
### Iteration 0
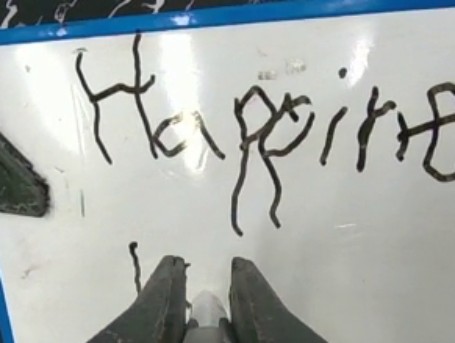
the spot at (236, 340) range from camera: 0.109 m.
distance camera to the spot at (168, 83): 0.211 m.
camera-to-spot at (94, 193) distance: 0.233 m.
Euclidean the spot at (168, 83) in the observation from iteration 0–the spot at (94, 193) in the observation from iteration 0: 0.054 m.
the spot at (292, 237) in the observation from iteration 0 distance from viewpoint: 0.209 m.

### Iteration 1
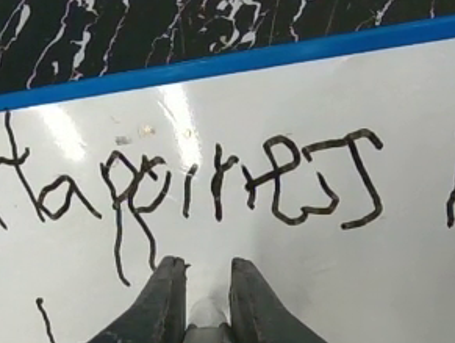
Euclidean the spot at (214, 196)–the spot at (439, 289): 0.077 m.
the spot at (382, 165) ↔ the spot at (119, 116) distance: 0.087 m.
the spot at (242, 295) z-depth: 0.118 m.

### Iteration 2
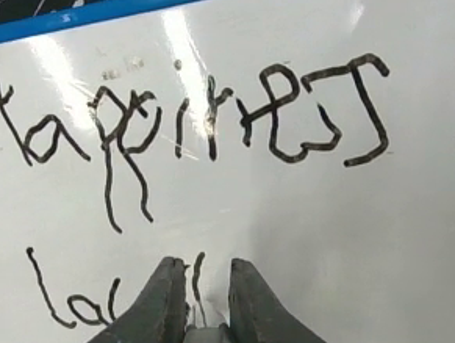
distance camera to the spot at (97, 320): 0.237 m.
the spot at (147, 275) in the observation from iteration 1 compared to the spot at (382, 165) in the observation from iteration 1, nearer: The spot at (382, 165) in the observation from iteration 1.
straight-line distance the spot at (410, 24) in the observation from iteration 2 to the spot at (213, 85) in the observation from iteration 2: 0.059 m.
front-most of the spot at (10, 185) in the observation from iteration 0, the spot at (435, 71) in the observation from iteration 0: The spot at (435, 71) in the observation from iteration 0.
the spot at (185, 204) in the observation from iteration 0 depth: 0.221 m.
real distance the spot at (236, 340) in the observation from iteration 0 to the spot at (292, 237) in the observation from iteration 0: 0.103 m.
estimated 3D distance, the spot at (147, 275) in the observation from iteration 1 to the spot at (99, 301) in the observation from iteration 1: 0.027 m.
